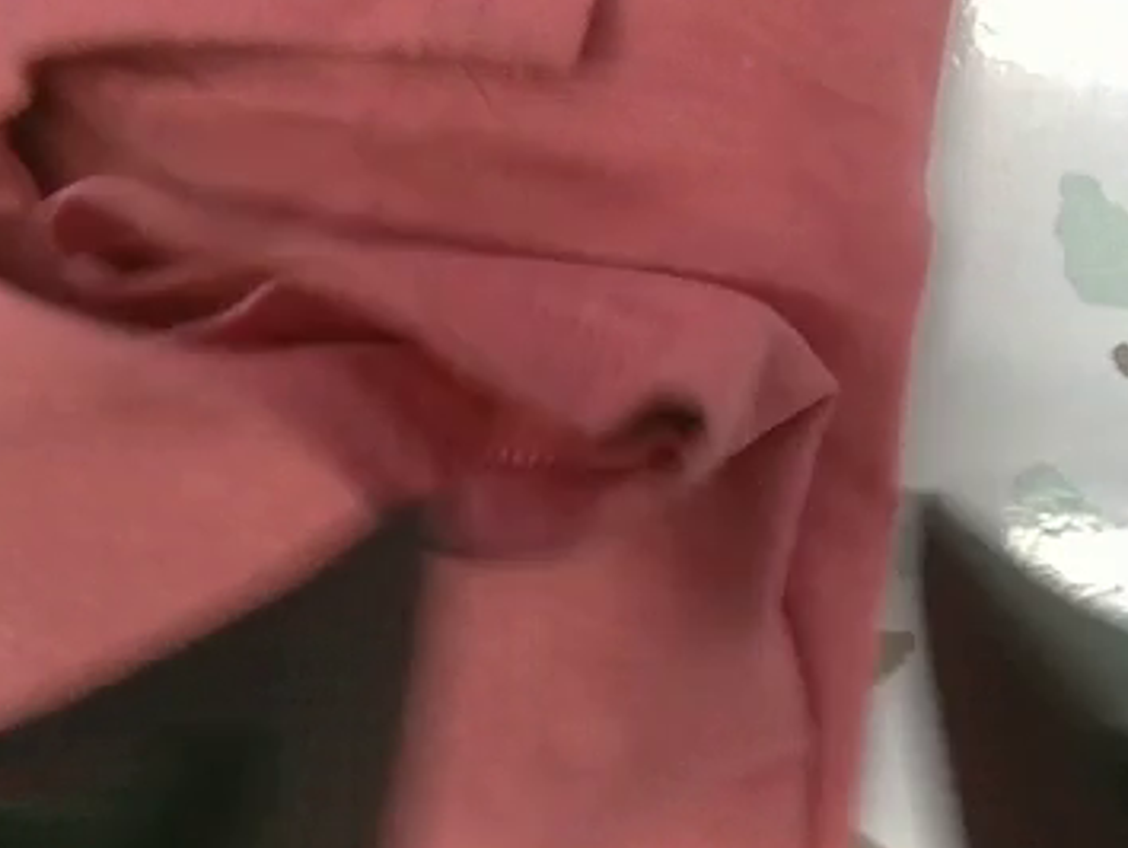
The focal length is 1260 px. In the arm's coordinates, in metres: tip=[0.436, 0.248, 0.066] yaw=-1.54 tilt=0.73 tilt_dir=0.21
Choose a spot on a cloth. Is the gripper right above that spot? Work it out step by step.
Cloth: pixel (262, 74)
Going straight down, the gripper lands at: (709, 460)
Error right in the picture ≈ -0.072 m
Error up in the picture ≈ 0.057 m
Picture right, in the arm's axes = (cos(yaw), sin(yaw)) = (cos(-1.54), sin(-1.54)) = (0.031, -1.000)
Picture up, in the arm's axes = (-sin(yaw), cos(yaw)) = (1.000, 0.031)
Move = error right × picture right + error up × picture up = -0.072 × (0.031, -1.000) + 0.057 × (1.000, 0.031) = (0.055, 0.074) m
Goal = tip + move = (0.436, 0.248) + (0.055, 0.074) = (0.491, 0.322) m
Length of the move = √(0.055² + 0.074²) = 0.092 m
Lined up (within 0.02 m)? 0.092 ≥ 0.02, so no
